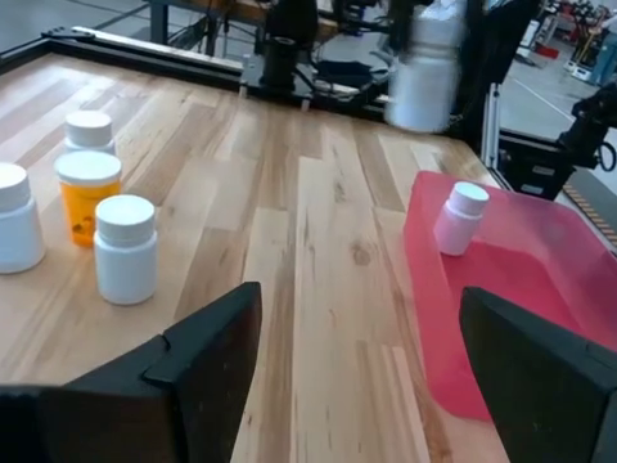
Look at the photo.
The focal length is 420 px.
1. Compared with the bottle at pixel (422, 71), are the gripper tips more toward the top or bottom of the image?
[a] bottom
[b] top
[a]
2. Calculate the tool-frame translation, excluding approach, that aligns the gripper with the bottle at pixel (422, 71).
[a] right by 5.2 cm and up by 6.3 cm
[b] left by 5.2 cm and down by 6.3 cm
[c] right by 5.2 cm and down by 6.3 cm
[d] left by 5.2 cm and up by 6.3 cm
[a]
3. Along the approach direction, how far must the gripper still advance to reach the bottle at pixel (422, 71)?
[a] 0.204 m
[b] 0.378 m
[a]
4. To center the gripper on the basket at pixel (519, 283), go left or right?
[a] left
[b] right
[b]
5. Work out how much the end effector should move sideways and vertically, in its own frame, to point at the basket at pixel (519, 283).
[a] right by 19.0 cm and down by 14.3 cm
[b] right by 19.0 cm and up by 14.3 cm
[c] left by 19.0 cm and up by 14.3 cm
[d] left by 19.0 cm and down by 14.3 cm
[a]
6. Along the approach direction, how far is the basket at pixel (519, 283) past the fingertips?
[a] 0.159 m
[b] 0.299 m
[b]
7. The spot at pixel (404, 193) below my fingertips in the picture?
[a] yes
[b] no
[b]
